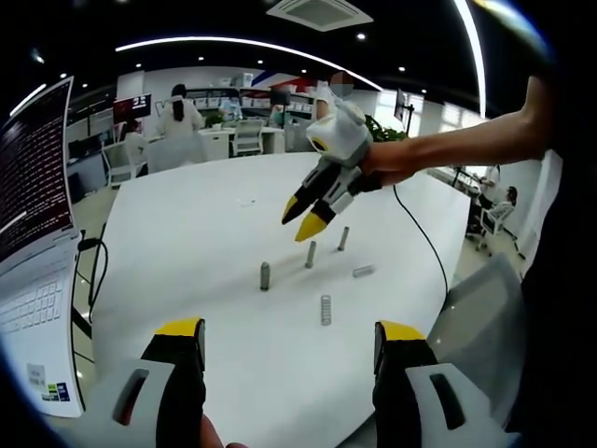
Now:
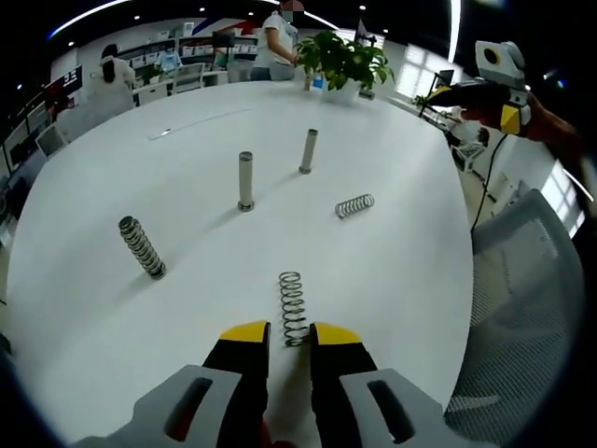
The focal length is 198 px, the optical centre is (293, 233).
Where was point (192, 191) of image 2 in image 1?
[279, 252]
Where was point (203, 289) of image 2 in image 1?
[287, 298]
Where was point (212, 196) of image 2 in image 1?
[290, 257]
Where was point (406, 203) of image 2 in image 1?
[399, 270]
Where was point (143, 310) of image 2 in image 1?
[255, 303]
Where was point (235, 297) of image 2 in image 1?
[302, 303]
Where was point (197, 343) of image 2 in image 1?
[282, 318]
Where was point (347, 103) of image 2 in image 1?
hidden
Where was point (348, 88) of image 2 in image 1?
hidden
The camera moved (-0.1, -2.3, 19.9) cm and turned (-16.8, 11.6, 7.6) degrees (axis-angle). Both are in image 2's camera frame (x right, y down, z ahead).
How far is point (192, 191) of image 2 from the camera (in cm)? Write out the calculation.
In image 1: (279, 252)
Lens distortion: too large to triangulate
Depth by eye: about 19.7 cm
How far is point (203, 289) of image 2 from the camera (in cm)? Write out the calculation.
In image 1: (287, 298)
Lens distortion: too large to triangulate
Depth by eye: about 13.0 cm
